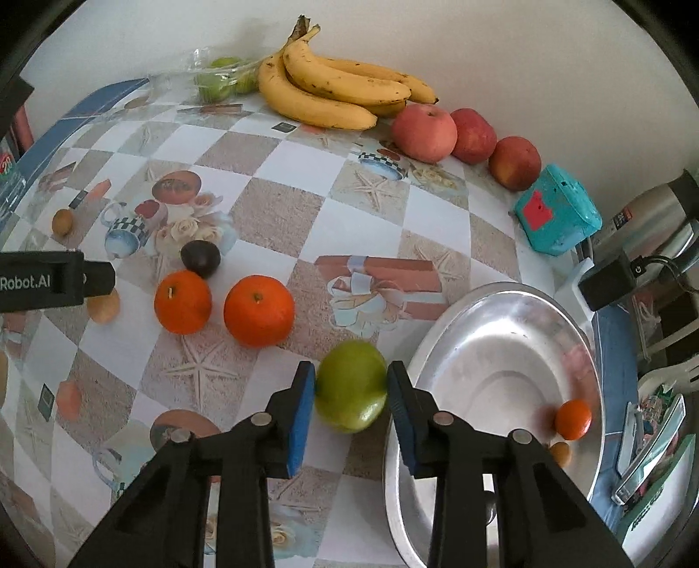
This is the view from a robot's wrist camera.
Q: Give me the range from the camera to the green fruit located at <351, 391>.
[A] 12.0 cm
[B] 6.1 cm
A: [A] 12.0 cm
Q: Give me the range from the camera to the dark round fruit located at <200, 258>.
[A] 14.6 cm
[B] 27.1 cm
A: [A] 14.6 cm
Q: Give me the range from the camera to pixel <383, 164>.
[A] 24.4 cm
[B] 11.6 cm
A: [A] 24.4 cm
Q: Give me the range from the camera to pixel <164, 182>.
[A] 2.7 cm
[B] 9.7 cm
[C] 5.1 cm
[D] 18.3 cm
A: [D] 18.3 cm
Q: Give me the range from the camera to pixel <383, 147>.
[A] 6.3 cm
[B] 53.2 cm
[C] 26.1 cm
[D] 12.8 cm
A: [C] 26.1 cm
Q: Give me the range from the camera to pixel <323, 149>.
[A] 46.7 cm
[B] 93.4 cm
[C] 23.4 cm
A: [C] 23.4 cm
